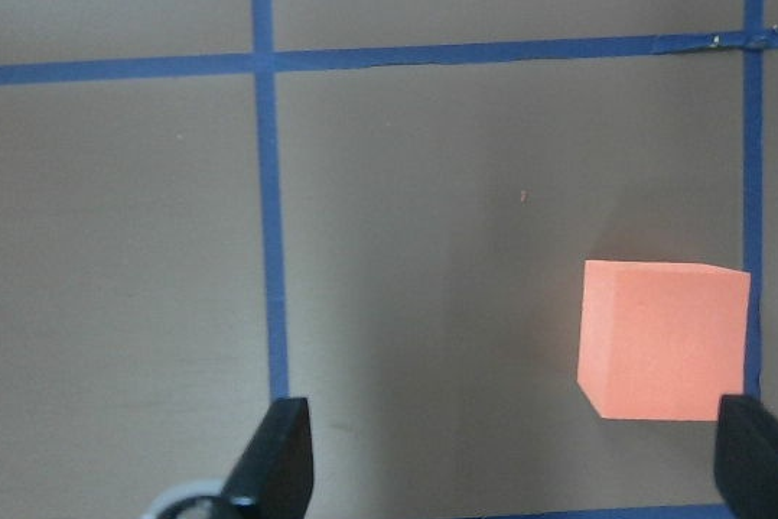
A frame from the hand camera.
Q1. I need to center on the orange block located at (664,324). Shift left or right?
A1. Going by the photo, right.

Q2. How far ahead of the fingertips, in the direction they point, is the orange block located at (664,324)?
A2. 13cm along the approach axis.

